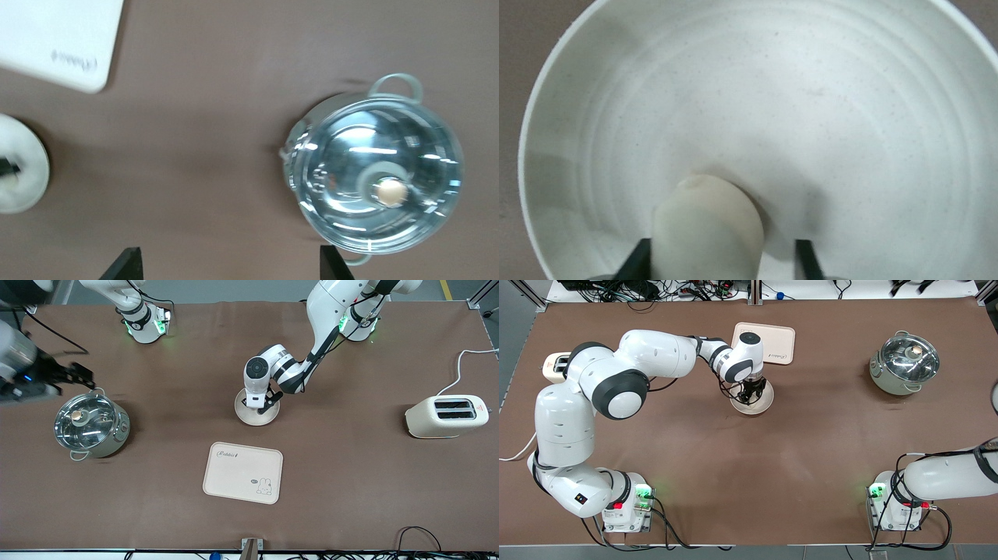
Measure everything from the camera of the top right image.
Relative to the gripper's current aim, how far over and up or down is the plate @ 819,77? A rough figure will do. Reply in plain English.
Before approaching the plate @ 819,77, the arm must first move 0.04 m to the right and 0.09 m up.
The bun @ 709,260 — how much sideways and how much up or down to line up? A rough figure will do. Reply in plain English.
Getting the TCP in line with the bun @ 709,260 takes 0.00 m to the left and 0.02 m up.
